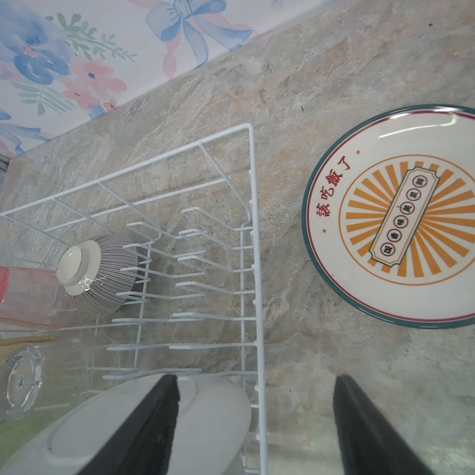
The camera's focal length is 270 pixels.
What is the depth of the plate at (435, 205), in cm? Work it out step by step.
Real span ≈ 19.5 cm
Edge pixels: (431, 105), (438, 327)
Span in pixels = √((438 − 431)² + (327 − 105)²) = 222 px
Depth = focal length × real span / span in pixels = 270 × 19.5 / 222 = 23.7 cm
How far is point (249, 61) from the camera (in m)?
0.441
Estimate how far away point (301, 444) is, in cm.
25.1
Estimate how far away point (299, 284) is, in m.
0.297
